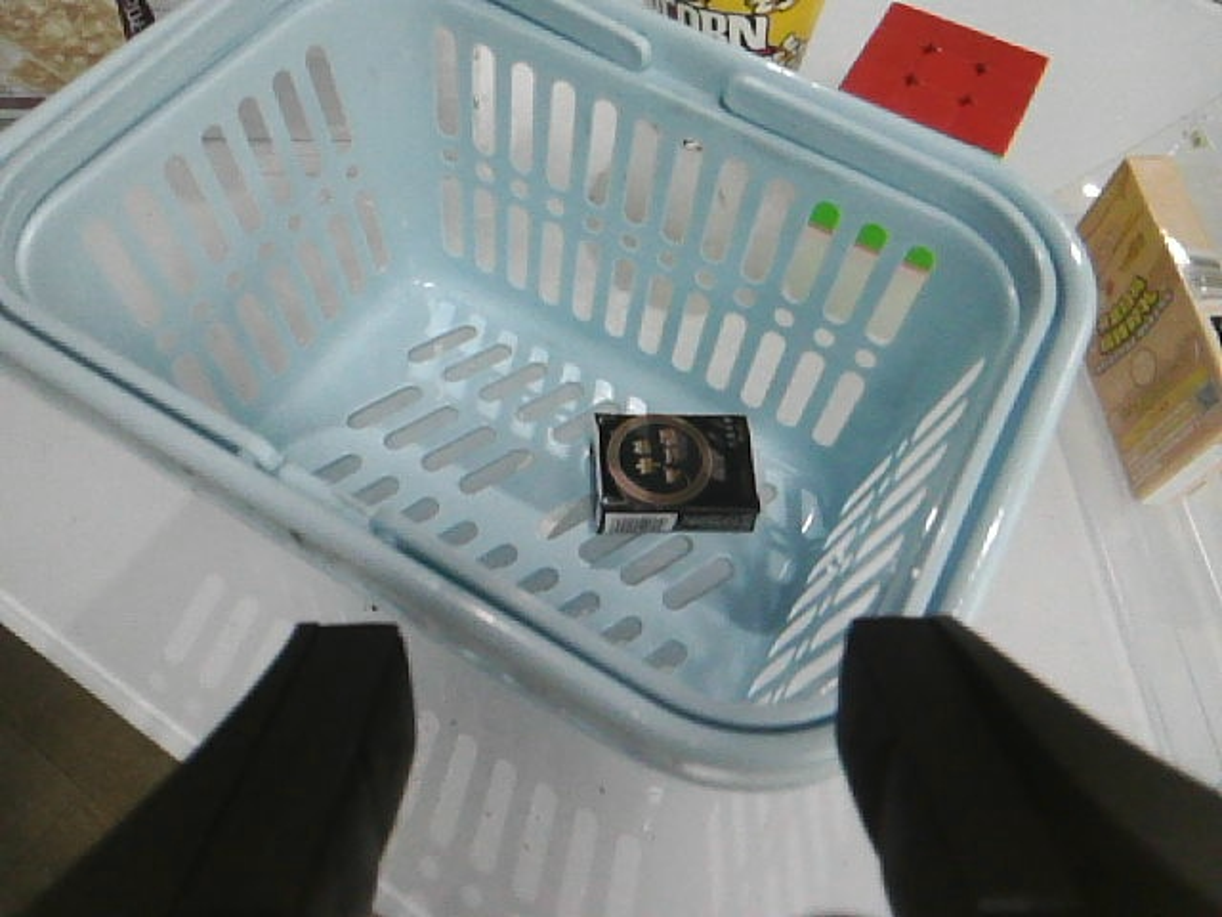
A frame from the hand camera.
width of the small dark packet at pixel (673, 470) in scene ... 7.4 cm
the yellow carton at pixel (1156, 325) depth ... 44.4 cm
